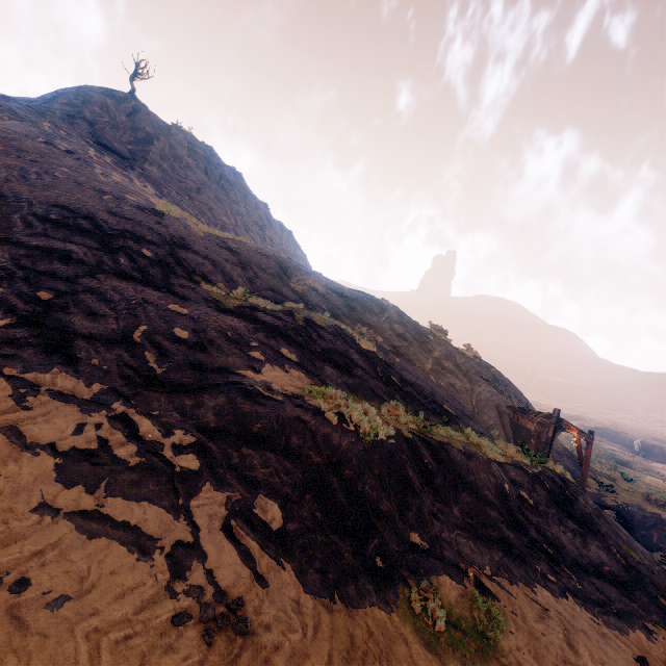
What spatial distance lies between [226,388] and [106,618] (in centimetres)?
364

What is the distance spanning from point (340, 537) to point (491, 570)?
2.91 m

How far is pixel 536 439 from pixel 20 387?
22.6m

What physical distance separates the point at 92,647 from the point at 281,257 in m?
14.3

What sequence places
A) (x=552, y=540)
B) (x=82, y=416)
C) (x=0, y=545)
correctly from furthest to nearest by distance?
(x=552, y=540)
(x=82, y=416)
(x=0, y=545)

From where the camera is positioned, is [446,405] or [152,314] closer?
[152,314]

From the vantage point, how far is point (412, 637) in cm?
394

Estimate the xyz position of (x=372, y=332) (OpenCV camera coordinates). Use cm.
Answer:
(152, -2, 1296)

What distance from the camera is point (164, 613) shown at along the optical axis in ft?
9.53

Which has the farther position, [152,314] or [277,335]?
[277,335]

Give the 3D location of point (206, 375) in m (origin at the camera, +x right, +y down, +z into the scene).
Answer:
(-2.47, 0.82, 6.51)

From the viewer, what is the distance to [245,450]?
509 cm

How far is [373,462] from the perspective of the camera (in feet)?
19.5

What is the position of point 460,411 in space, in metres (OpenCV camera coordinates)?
(4.87, 3.00, 12.72)

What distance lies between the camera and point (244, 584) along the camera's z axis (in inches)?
138

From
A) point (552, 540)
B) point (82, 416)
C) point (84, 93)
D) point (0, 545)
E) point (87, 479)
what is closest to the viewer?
point (0, 545)

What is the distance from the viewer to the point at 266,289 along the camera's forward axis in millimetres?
12992

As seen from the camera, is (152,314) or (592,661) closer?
(592,661)

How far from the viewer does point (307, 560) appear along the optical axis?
4.21 metres

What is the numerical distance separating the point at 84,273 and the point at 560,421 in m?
18.7

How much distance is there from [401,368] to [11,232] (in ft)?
41.1

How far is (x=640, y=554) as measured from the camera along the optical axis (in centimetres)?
847

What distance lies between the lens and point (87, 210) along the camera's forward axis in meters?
11.6
